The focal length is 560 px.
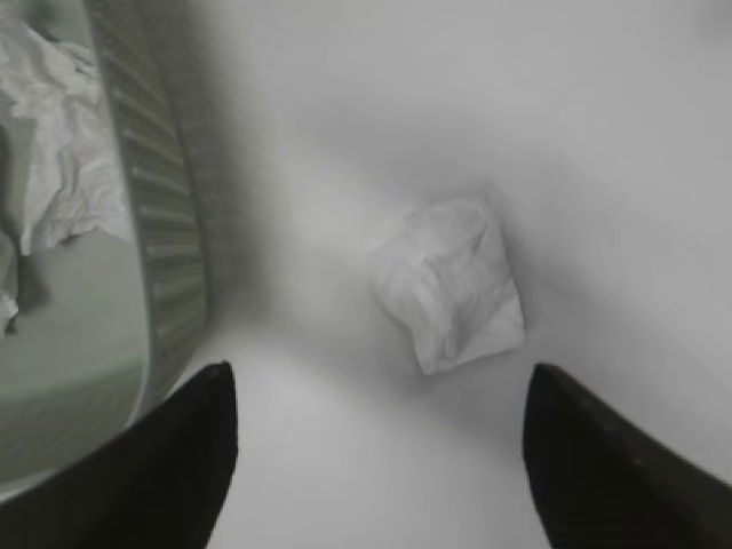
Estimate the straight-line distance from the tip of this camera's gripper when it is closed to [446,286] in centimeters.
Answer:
10.7

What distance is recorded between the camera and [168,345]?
16.4 centimetres

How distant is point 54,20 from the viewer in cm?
23.1

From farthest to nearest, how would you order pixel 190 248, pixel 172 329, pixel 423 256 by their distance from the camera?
pixel 423 256
pixel 190 248
pixel 172 329

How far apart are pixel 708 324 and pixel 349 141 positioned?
0.558ft

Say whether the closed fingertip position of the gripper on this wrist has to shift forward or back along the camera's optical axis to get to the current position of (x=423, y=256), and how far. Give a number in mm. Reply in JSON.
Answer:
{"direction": "forward", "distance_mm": 107}

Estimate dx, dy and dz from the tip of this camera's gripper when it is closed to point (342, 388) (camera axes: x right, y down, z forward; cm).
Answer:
(-1.2, 2.4, 11.7)

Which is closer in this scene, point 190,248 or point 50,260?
point 190,248

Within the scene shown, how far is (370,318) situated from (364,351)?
14mm

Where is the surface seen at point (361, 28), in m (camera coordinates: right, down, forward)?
(-0.002, -0.096, 0.239)

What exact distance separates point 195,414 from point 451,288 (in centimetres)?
14.1

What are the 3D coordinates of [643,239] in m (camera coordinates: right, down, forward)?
(0.117, -0.007, 0.239)

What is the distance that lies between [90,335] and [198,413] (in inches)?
6.14

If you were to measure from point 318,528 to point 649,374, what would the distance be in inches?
6.02

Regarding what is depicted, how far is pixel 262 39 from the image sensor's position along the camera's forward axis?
239 mm

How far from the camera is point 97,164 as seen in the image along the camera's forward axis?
21.5 centimetres

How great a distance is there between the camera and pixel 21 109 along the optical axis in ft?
0.738

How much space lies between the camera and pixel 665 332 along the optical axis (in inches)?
9.40

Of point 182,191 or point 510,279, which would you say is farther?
point 510,279

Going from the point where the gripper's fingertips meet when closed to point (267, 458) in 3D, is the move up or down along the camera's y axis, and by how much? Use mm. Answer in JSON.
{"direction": "down", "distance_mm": 53}

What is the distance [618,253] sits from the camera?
0.239 m

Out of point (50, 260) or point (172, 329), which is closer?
point (172, 329)

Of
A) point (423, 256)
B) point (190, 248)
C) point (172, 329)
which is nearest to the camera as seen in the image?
point (172, 329)

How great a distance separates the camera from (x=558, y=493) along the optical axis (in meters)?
0.101

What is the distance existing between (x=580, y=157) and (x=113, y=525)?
222 millimetres

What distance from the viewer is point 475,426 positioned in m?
0.238

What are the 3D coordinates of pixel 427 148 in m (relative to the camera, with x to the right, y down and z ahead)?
(0.026, -0.046, 0.238)
